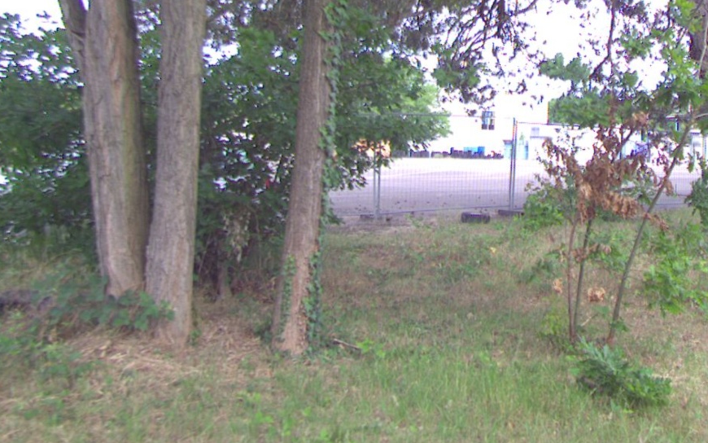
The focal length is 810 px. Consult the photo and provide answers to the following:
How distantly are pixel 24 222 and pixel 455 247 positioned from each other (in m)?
4.70

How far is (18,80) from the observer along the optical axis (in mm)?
5630

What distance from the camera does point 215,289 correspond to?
267 inches

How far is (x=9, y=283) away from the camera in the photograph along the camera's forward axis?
5987 mm

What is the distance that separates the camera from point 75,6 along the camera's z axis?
5.28 metres

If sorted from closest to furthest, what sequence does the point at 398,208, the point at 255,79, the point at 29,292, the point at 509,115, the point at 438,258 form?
the point at 29,292
the point at 255,79
the point at 438,258
the point at 509,115
the point at 398,208

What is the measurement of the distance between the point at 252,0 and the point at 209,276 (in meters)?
2.76

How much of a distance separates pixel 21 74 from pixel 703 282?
5703 millimetres

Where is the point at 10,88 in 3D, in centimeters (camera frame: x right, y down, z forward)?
(-225, -86, 564)

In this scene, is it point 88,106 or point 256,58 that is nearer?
point 88,106

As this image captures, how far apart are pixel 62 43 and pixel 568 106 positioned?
11.0 feet

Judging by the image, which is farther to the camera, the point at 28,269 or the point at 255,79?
the point at 28,269

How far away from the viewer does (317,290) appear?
7.50m

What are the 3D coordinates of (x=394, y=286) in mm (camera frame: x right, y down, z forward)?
(395, 570, 7544)

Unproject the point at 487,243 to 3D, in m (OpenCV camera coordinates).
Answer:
(1.63, 0.25, 9.64)

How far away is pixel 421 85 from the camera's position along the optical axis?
691cm

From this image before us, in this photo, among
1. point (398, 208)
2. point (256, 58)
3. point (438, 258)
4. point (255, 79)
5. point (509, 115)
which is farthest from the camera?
point (398, 208)

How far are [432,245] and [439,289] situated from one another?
1.64 meters

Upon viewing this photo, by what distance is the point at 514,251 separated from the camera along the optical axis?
9180 millimetres

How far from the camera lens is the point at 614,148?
4.68 metres

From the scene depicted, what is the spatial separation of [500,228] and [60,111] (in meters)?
6.46

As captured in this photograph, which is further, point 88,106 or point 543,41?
point 543,41

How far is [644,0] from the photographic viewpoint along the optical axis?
17690 mm
